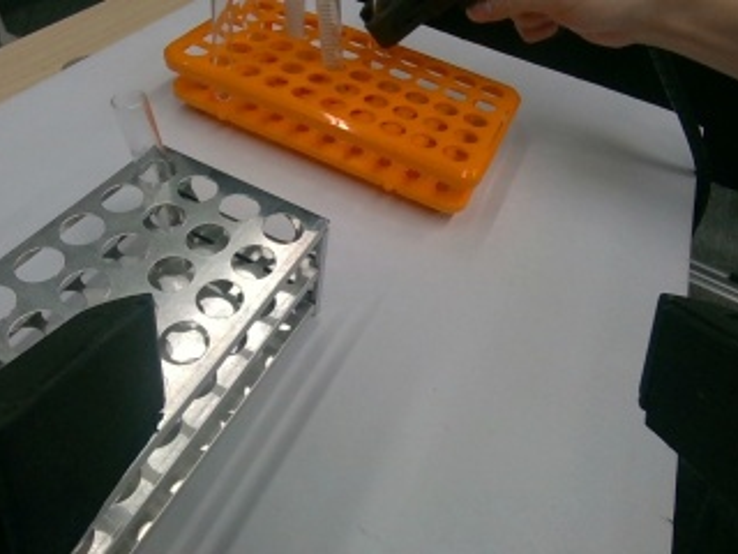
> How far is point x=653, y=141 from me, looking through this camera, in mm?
Approximately 452 millimeters.
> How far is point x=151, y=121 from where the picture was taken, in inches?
Approximately 8.6 inches.
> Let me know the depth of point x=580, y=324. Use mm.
Approximately 316 millimeters.
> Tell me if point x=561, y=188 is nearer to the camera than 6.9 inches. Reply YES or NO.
NO.
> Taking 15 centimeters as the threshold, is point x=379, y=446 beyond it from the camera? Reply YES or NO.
YES.
